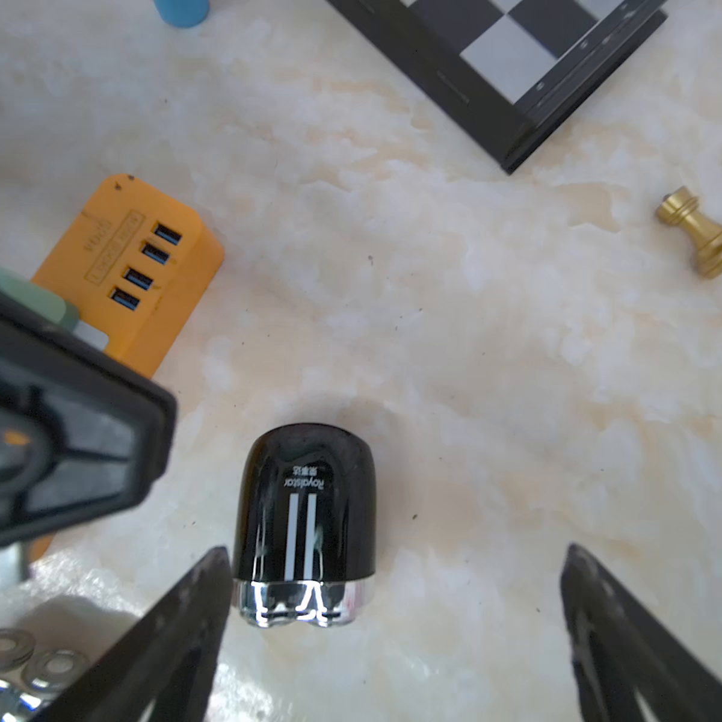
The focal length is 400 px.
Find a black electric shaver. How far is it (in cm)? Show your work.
Location: (307, 517)
Opposite edges: (237, 525), (374, 526)
Size in the image = √((374 − 237)² + (526 − 525)²) = 137 px
True size ≈ 5.4 cm
Depth = focal length × true size / size in the image = 400 × 5.4 / 137 = 15.8 cm
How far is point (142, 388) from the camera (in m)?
0.064
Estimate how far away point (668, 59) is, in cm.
26.3
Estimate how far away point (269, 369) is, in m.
0.201
